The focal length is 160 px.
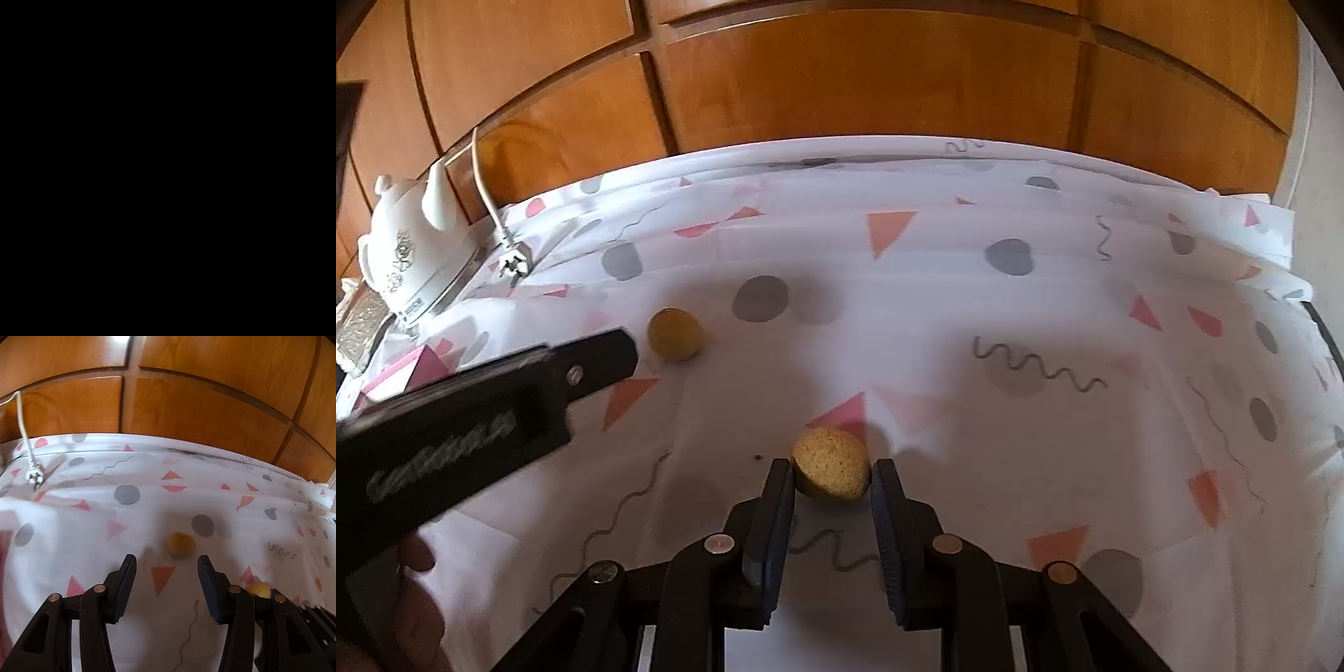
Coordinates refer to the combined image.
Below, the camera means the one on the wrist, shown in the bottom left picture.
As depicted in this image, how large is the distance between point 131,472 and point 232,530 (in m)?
0.166

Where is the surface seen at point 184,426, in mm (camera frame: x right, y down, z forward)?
(33, -156, 294)

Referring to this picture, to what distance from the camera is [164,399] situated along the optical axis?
0.823 ft

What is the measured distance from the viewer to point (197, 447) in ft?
0.989

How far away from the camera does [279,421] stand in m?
0.275

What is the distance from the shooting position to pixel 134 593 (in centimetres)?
12.3

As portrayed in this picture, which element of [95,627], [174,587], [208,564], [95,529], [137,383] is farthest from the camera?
[137,383]

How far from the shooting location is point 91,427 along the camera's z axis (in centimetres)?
27.1

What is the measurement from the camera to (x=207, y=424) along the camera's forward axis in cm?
29.2

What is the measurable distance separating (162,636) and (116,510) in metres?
0.142

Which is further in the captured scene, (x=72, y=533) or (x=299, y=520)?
(x=299, y=520)

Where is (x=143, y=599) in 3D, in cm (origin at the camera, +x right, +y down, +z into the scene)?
(-2.2, 8.4, 12.1)

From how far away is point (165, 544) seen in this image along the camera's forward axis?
0.167 metres

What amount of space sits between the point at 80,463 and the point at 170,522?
18.5cm

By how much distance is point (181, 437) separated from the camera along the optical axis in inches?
12.27

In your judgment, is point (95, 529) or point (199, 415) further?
point (199, 415)

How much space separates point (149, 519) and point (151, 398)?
0.741 ft
